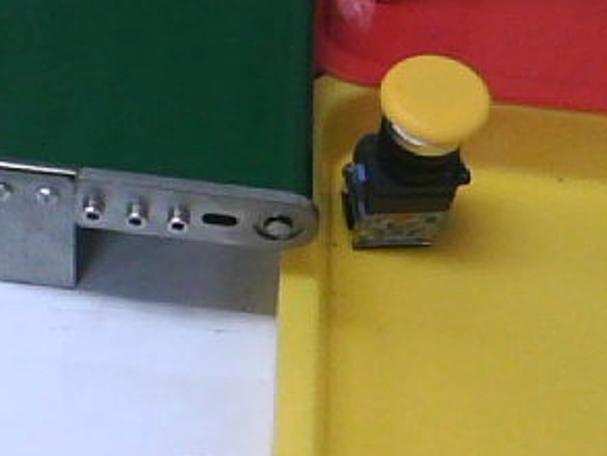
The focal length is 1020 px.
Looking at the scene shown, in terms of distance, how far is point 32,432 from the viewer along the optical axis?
345mm

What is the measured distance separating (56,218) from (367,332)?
126 millimetres

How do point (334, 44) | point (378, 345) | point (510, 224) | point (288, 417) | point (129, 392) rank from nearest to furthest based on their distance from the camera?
point (288, 417) → point (129, 392) → point (378, 345) → point (510, 224) → point (334, 44)

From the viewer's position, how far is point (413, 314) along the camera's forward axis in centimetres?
39.9

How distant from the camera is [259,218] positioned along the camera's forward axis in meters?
0.340

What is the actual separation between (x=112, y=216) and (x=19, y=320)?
0.213 ft

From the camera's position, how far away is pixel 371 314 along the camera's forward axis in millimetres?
396

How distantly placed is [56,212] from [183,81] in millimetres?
64

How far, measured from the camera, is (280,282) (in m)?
0.367

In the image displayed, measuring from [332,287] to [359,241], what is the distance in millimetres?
22

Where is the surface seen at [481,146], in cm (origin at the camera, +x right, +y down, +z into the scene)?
(7.3, -3.4, 44.1)

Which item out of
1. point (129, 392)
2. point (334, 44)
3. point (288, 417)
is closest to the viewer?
point (288, 417)

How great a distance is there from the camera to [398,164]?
37.6 cm

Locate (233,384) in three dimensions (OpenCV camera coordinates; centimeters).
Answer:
(-2.5, 5.7, 37.0)

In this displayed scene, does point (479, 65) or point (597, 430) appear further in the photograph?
point (479, 65)

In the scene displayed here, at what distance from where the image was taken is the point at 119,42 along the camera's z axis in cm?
36.0

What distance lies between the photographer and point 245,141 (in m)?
0.345

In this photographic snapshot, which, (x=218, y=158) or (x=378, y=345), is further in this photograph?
(x=378, y=345)

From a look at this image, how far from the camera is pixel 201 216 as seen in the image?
338 millimetres

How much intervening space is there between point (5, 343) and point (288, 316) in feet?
0.343

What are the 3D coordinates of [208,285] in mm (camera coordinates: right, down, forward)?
(-37, 22, 393)

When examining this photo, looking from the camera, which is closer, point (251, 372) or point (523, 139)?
point (251, 372)

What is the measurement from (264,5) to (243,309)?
4.49 inches
